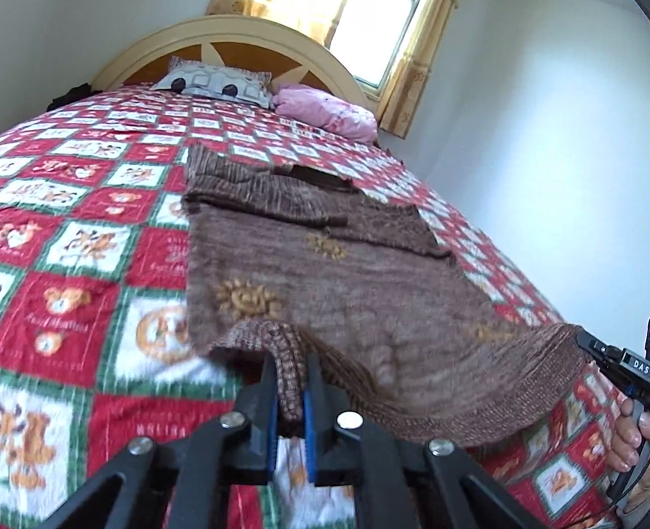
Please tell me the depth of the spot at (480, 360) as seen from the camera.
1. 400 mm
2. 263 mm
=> 2
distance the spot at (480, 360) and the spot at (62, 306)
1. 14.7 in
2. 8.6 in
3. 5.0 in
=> 1
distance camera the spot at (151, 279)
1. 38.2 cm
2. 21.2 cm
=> 2
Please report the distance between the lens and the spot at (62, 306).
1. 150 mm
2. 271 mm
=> 1
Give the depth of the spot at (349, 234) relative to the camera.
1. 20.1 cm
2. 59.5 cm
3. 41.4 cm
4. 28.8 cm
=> 3
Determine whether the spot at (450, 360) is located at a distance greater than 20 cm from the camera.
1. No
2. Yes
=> 2
